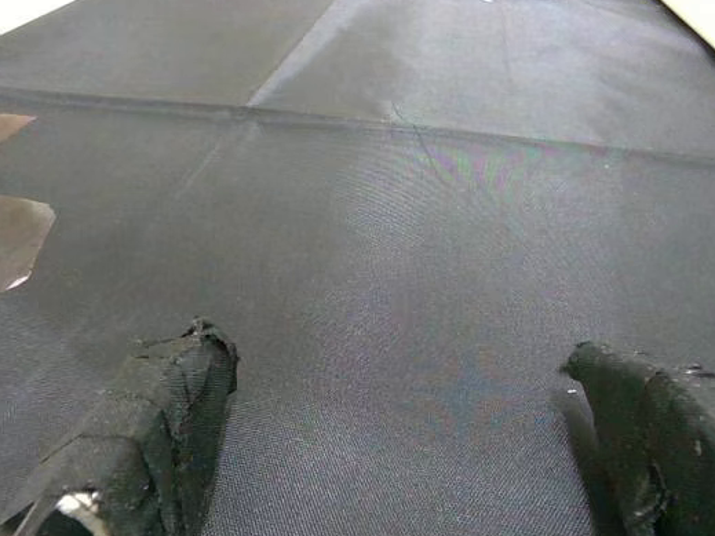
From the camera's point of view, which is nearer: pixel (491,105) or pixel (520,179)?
pixel (520,179)
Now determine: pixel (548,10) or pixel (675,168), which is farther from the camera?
pixel (548,10)
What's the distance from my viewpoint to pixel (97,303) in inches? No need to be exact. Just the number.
5
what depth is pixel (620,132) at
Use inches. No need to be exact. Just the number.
9
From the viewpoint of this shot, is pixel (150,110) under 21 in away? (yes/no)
yes
